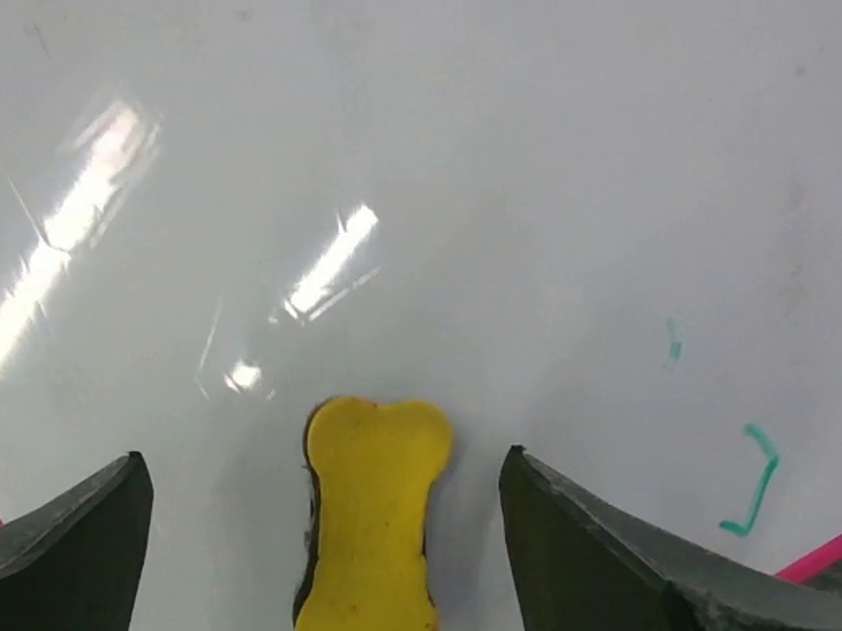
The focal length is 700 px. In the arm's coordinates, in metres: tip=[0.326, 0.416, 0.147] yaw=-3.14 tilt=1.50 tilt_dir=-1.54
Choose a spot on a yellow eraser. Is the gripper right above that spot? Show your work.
Yellow eraser: pixel (378, 445)
Where the gripper would land: (387, 548)
Offset right in the image ~ 0.003 m
Offset up in the image ~ 0.022 m
Image right, in the arm's axes = (cos(yaw), sin(yaw)) = (cos(-3.14), sin(-3.14)) = (-1.000, -0.002)
Image up, in the arm's axes = (-sin(yaw), cos(yaw)) = (0.002, -1.000)
Move = offset right * image right + offset up * image up = 0.003 * (-1.000, -0.002) + 0.022 * (0.002, -1.000) = (-0.003, -0.022) m
Goal = tip + move = (0.326, 0.416) + (-0.003, -0.022) = (0.323, 0.394) m
Distance to move = sqrt((-0.003)**2 + (-0.022)**2) = 0.022 m
Lined up (within 0.02 m)? 0.022 >= 0.02, so no
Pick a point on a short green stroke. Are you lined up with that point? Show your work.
Short green stroke: pixel (753, 432)
Where the gripper would land: (387, 548)
Offset right in the image ~ 0.102 m
Offset up in the image ~ 0.036 m
Image right, in the arm's axes = (cos(yaw), sin(yaw)) = (cos(-3.14), sin(-3.14)) = (-1.000, -0.002)
Image up, in the arm's axes = (-sin(yaw), cos(yaw)) = (0.002, -1.000)
Move = offset right * image right + offset up * image up = 0.102 * (-1.000, -0.002) + 0.036 * (0.002, -1.000) = (-0.102, -0.036) m
Goal = tip + move = (0.326, 0.416) + (-0.102, -0.036) = (0.224, 0.380) m
Distance to move = sqrt((-0.102)**2 + (-0.036)**2) = 0.108 m
Lined up (within 0.02 m)? 0.108 >= 0.02, so no
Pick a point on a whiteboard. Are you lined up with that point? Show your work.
Whiteboard: pixel (630, 225)
Where the gripper would land: (387, 548)
Offset right in the image ~ 0.079 m
Offset up in the image ~ 0.081 m
Image right, in the arm's axes = (cos(yaw), sin(yaw)) = (cos(-3.14), sin(-3.14)) = (-1.000, -0.002)
Image up, in the arm's axes = (-sin(yaw), cos(yaw)) = (0.002, -1.000)
Move = offset right * image right + offset up * image up = 0.079 * (-1.000, -0.002) + 0.081 * (0.002, -1.000) = (-0.079, -0.081) m
Goal = tip + move = (0.326, 0.416) + (-0.079, -0.081) = (0.247, 0.335) m
Distance to move = sqrt((-0.079)**2 + (-0.081)**2) = 0.113 m
Lined up (within 0.02 m)? 0.113 >= 0.02, so no
